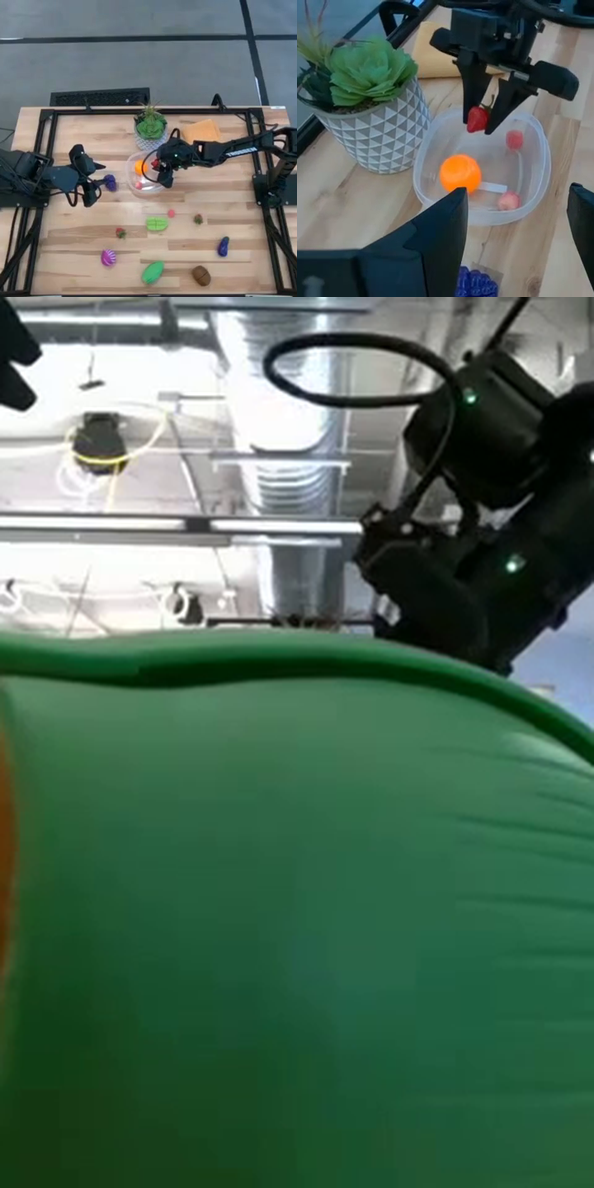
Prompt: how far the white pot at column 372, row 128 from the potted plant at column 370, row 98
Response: It comes to 3.4 cm.

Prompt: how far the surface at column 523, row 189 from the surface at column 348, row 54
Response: It comes to 27.1 cm.

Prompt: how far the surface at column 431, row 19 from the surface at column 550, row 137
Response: It comes to 43.6 cm.

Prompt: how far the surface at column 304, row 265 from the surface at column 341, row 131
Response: It comes to 31.8 cm.

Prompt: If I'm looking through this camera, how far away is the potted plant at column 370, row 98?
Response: It's roughly 32.5 cm from the lens.

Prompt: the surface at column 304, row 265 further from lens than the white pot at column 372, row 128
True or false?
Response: false

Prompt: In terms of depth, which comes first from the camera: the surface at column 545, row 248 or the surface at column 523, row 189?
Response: The surface at column 545, row 248 is the nearer one.

